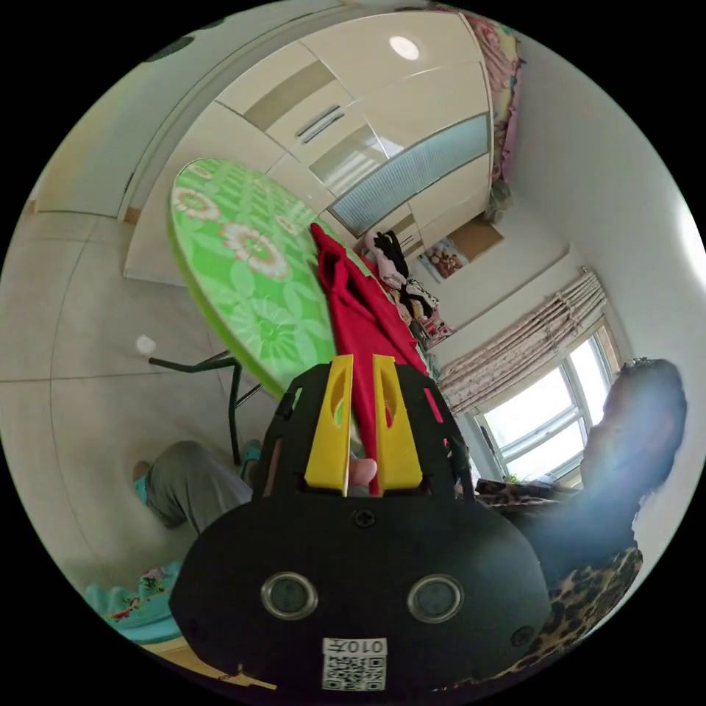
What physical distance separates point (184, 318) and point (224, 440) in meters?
1.02

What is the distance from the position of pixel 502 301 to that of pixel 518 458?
2617 millimetres

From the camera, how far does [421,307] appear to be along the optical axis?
100.00 inches

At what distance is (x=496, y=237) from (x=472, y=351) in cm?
189.1

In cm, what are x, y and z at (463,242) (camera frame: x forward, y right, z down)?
(268.4, 171.2, -186.4)

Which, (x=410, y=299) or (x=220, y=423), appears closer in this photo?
(x=220, y=423)

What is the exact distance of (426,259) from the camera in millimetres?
2977

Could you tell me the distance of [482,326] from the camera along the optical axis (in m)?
2.58

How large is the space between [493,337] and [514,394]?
0.92 meters

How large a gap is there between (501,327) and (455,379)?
3.334 ft

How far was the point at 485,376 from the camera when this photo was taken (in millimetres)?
2408

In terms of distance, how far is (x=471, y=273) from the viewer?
2.70 m

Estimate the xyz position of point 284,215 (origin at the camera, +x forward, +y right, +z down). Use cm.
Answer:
(54.4, -22.5, -46.6)

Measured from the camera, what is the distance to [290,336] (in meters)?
0.27

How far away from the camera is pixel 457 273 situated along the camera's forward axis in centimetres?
280.3

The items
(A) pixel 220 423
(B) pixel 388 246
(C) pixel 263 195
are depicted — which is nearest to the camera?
(C) pixel 263 195

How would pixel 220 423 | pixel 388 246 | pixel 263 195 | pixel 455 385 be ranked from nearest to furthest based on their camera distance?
pixel 263 195, pixel 220 423, pixel 388 246, pixel 455 385

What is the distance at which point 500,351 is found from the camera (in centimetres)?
228.2

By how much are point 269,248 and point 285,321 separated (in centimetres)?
18.7

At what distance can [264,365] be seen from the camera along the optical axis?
0.671 ft

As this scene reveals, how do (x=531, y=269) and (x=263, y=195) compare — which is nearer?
(x=263, y=195)

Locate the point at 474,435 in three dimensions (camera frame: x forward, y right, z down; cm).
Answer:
(268.4, 179.5, 112.7)
